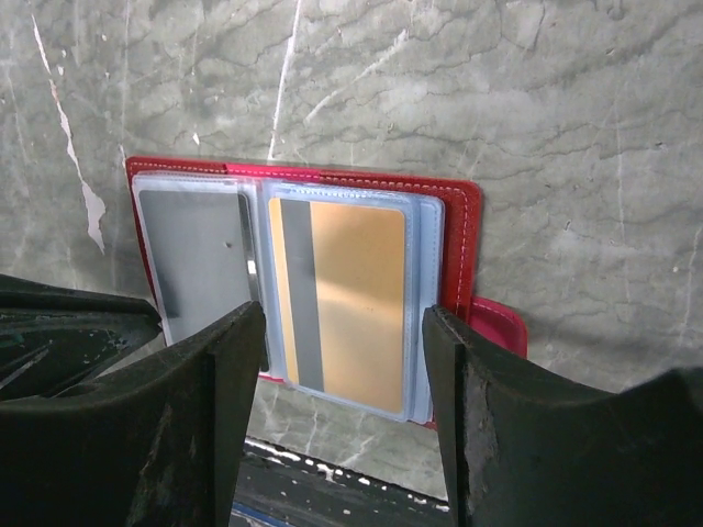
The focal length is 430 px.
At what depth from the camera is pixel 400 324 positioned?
0.16m

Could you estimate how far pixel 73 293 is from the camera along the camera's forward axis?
19.0 cm

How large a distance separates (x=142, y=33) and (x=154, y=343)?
159 mm

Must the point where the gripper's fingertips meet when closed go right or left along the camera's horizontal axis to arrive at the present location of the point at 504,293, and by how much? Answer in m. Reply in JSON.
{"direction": "right", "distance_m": 0.053}

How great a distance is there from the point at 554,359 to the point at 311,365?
3.79 inches

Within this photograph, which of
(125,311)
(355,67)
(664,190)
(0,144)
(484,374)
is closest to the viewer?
(484,374)

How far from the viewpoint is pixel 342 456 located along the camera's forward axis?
216 mm

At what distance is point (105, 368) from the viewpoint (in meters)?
0.20

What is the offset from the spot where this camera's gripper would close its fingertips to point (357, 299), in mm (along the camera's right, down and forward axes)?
(2, -2, 13)

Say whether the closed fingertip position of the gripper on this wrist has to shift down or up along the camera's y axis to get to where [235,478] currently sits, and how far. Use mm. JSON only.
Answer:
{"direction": "down", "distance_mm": 41}

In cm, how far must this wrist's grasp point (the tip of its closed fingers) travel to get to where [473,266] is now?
4.5

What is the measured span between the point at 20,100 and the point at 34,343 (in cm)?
13.2

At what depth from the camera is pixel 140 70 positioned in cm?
17.9

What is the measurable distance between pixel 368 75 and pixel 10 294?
16.7cm

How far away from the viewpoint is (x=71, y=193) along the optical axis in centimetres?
22.8

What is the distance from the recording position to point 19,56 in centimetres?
20.6

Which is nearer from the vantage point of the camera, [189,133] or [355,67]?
[355,67]

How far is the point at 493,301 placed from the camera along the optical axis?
0.15m

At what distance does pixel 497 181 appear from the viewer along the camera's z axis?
137 mm

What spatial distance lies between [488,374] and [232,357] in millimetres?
64

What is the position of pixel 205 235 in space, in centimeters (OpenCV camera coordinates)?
(-6.5, -1.1, 18.2)

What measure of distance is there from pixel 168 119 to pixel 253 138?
44mm

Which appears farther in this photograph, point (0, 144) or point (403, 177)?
point (0, 144)

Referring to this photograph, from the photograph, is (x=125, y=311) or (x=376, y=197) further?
(x=125, y=311)

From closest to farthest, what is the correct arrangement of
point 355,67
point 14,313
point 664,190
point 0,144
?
point 664,190 → point 355,67 → point 14,313 → point 0,144

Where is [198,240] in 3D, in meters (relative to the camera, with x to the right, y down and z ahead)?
(-0.070, -0.008, 0.186)

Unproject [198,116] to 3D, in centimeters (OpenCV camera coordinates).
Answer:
(-6.6, -5.9, 17.6)
